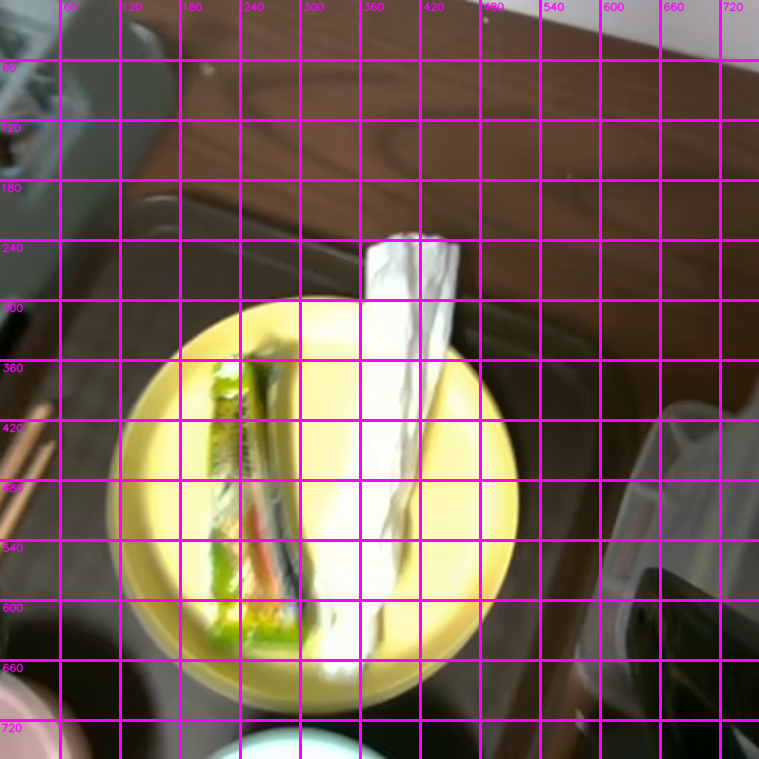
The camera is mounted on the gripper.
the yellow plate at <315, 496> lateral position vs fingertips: Right 0.2 cm
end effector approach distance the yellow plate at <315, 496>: 20.2 cm
